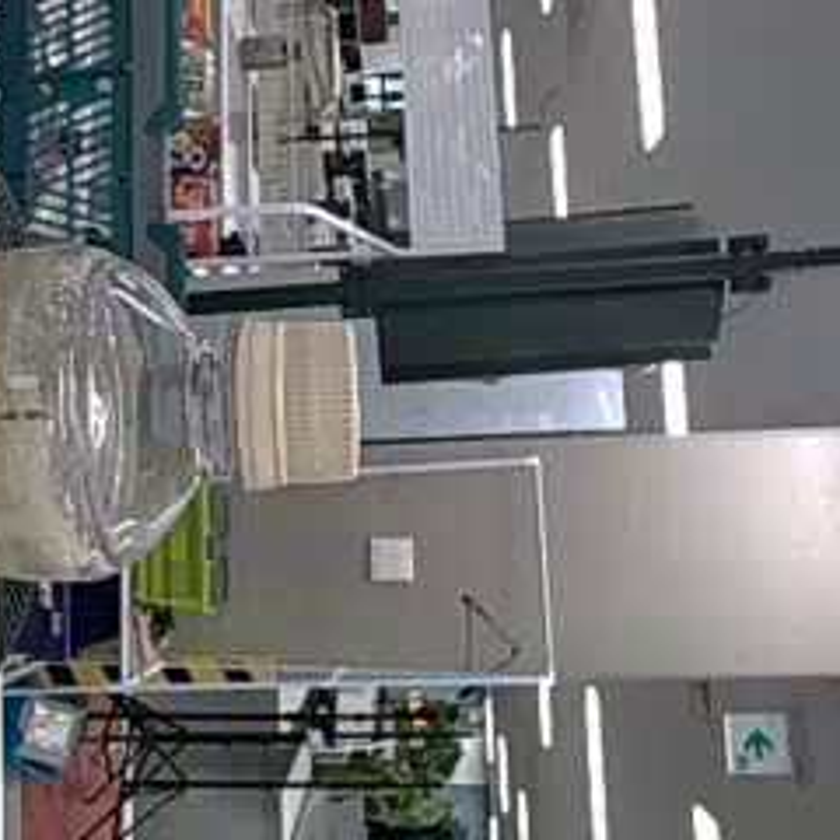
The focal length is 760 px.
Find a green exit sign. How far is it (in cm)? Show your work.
Location: (761, 743)
Opposite edges: (726, 743), (789, 743)
Size in the image = 789 - 726 = 63 px
Actual size ≈ 24.1 cm
Depth = focal length · actual size / size in the image = 760 · 24.1 / 63 = 290.7 cm
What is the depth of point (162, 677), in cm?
224.7
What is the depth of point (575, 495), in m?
2.227
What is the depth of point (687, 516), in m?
2.179
